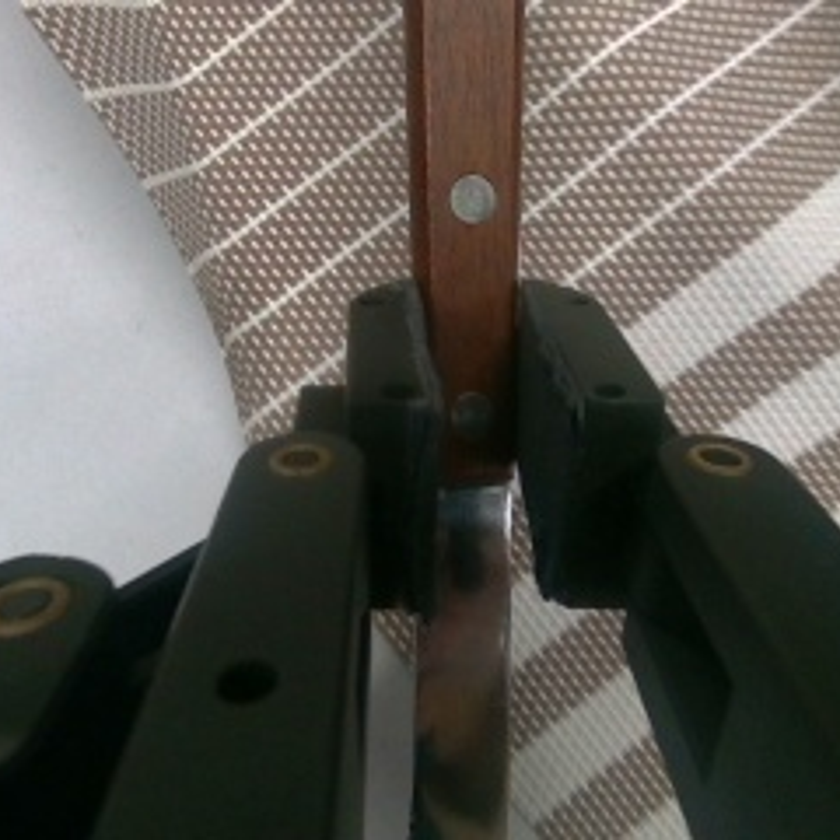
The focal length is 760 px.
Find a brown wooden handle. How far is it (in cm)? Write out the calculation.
Location: (481, 225)
Endpoints: (414, 243), (516, 243)
Size in the image = 516 - 414 = 102 px
Physical size: about 1.3 cm
Distance from the camera = focal length * physical size / size in the image = 760 * 1.3 / 102 = 9.7 cm
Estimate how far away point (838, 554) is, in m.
0.064
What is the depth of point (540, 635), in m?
0.125
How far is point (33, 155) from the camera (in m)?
0.121
